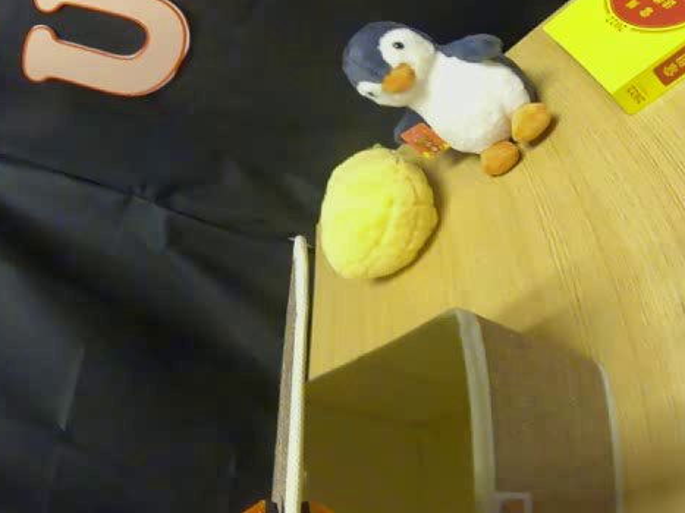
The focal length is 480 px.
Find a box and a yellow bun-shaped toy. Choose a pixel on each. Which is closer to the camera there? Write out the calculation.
Box: pixel (550, 452), depth ≈ 22.5 cm
Yellow bun-shaped toy: pixel (377, 213), depth ≈ 51.8 cm
Compare the depths: 22.5 < 51.8
Closer to the camera: box
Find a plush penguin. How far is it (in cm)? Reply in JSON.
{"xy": [455, 93], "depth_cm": 42.3}
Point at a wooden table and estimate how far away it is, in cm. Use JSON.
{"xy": [647, 219], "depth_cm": 30.1}
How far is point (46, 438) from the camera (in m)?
0.812
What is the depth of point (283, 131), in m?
0.838
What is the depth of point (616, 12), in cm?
29.9
